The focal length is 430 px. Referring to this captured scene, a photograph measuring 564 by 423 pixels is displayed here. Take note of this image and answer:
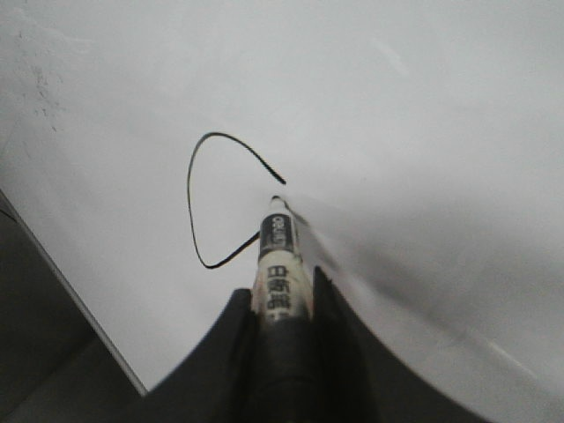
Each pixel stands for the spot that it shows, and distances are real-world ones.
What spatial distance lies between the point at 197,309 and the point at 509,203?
22.6 cm

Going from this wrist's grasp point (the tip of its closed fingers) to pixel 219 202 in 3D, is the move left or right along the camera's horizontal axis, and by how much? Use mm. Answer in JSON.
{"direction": "left", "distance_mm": 35}

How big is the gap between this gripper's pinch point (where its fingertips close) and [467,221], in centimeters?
6.6

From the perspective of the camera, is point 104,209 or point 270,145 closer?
point 270,145

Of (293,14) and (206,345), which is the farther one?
(293,14)

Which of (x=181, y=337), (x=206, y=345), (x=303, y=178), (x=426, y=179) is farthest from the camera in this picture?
(x=181, y=337)

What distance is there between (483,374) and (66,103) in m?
0.321

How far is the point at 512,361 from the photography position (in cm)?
14.2

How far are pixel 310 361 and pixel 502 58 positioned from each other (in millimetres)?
94

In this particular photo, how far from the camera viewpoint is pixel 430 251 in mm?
151

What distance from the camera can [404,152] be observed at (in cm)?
14.6

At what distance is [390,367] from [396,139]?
9.0cm

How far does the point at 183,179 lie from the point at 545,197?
18.8cm

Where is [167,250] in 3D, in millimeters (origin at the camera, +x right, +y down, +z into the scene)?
(-78, 34, 303)

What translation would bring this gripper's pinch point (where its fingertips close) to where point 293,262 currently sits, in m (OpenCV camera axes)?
(0.001, -0.014, 0.010)

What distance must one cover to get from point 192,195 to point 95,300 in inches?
11.06

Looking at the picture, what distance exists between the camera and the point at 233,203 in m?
0.229

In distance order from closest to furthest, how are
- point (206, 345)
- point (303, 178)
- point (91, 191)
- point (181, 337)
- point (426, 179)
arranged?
point (206, 345) → point (426, 179) → point (303, 178) → point (181, 337) → point (91, 191)

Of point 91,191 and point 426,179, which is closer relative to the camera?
point 426,179

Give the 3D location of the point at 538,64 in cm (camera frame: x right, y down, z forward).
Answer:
(6.6, -3.5, 11.1)

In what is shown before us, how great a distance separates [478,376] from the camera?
6.05 inches

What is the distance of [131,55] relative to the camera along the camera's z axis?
248 millimetres

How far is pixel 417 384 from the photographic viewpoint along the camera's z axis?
0.229 ft

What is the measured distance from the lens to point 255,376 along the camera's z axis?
0.077 metres

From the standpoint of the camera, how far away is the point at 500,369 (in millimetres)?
146

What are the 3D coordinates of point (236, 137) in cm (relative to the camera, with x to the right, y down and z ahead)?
(-2.0, -3.1, 20.9)

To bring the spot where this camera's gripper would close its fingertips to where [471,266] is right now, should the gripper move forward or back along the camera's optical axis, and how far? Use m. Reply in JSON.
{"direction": "forward", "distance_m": 0.026}
